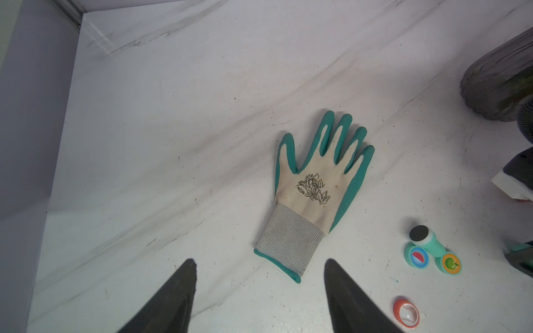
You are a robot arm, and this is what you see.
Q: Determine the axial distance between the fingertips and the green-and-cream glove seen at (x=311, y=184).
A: In the pointing direction, the distance still to close between the jaws and the green-and-cream glove seen at (x=311, y=184) is 16 cm.
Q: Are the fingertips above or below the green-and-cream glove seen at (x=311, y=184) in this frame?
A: The fingertips appear below the green-and-cream glove seen at (x=311, y=184) in the frame.
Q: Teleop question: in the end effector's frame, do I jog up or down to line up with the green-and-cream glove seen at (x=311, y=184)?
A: To aim directly at the green-and-cream glove seen at (x=311, y=184), the end effector must shift, in its own frame, down.
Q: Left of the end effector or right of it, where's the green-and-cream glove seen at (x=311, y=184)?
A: With respect to the fingers, the green-and-cream glove seen at (x=311, y=184) is located on the right.
